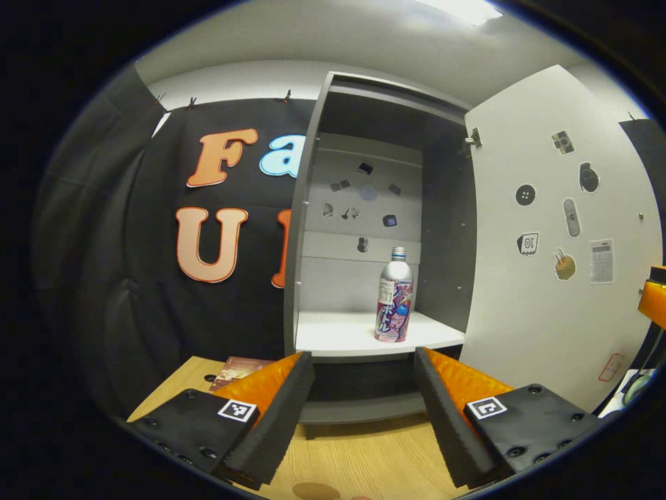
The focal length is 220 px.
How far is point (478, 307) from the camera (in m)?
0.382
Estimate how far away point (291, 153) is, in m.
0.780
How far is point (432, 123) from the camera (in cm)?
46.6
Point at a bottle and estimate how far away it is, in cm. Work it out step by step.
Pixel: (394, 297)
Edges: (378, 293), (412, 296)
Span in the image = sqrt((412 - 378)^2 + (296 - 293)^2) = 34 px
True span: about 6.4 cm
Depth = focal length * true span / span in the image = 220 * 6.4 / 34 = 41.4 cm
